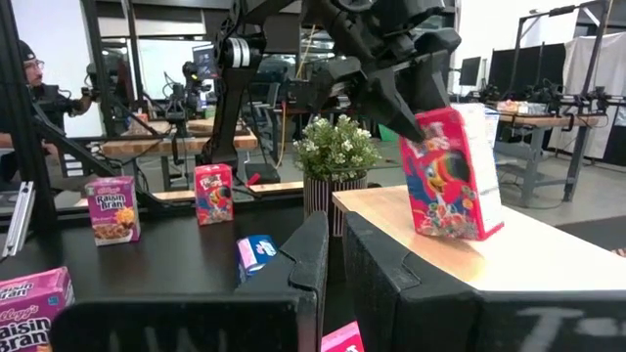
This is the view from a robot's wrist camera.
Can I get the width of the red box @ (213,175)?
73 mm
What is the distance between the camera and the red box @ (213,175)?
682 mm
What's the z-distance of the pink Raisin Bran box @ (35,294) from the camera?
268 mm
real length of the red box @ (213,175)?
126 mm
